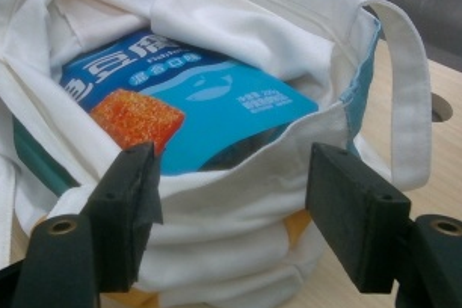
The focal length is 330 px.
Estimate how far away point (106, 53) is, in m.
0.29
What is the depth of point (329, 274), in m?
0.23
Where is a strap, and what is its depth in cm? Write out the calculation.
Pixel: (409, 65)
Edges: (384, 0), (422, 185)
Apparent size = sqrt((422 - 384)^2 + (185 - 0)^2) = 189 px
Physical size: about 12.7 cm
Depth = focal length * physical size / apparent size = 330 * 12.7 / 189 = 22.2 cm
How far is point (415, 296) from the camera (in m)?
0.07
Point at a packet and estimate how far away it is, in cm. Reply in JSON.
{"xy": [239, 104], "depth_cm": 20.6}
